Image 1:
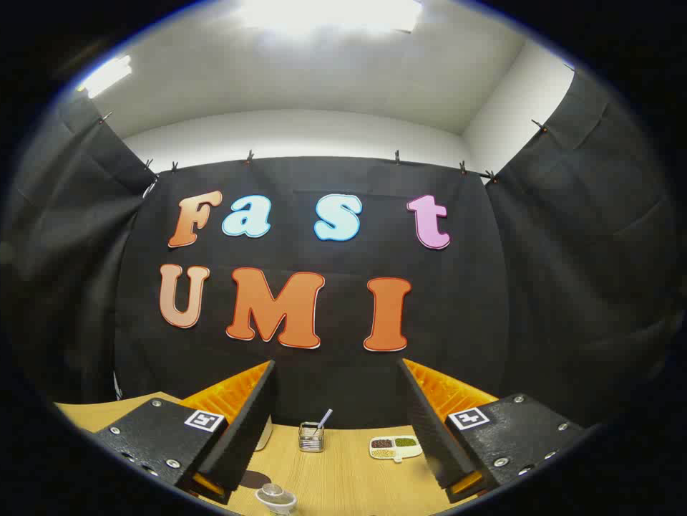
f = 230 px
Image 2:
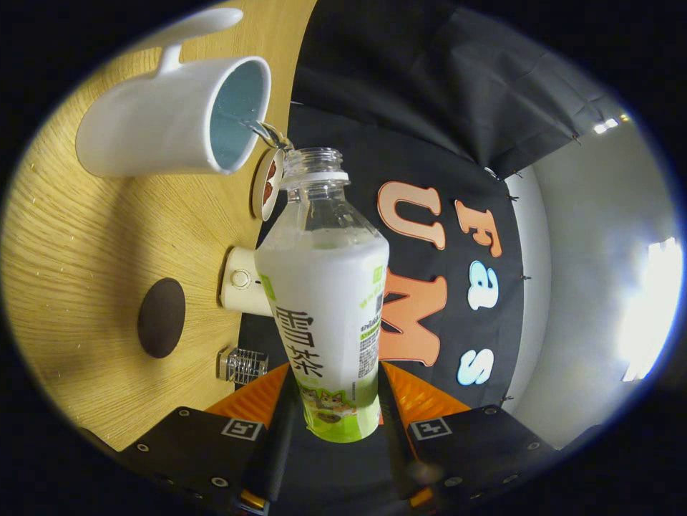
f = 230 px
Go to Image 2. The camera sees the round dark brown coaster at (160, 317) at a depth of 19.0 centimeters.
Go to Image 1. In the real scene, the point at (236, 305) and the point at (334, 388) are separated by 47.7 centimeters, point to point.
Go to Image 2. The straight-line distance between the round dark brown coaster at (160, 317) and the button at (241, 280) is 18.4 centimeters.
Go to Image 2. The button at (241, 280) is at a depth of 37.0 centimeters.
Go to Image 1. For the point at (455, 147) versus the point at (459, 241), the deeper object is the point at (455, 147).
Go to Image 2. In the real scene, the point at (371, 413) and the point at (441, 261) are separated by 79.9 centimeters, point to point.
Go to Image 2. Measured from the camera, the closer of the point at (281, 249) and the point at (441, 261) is the point at (281, 249).
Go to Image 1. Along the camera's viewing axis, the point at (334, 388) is 66.8 centimeters out.
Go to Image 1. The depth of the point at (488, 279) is 80.9 centimeters.
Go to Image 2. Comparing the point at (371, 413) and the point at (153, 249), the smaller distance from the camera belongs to the point at (371, 413).
